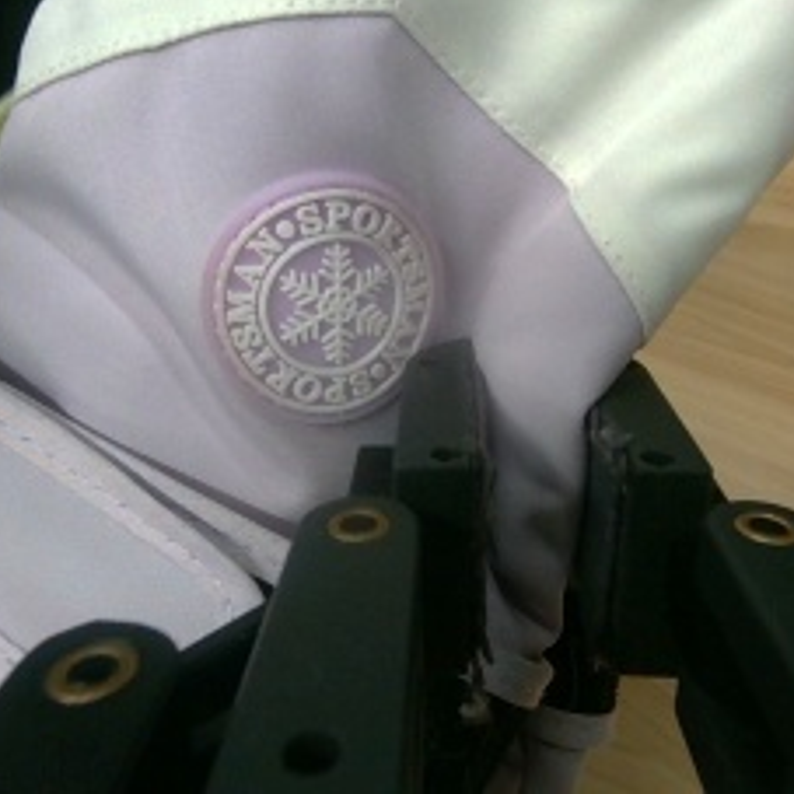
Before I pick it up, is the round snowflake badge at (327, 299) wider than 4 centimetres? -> No.
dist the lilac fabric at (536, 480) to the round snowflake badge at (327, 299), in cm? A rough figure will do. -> 3
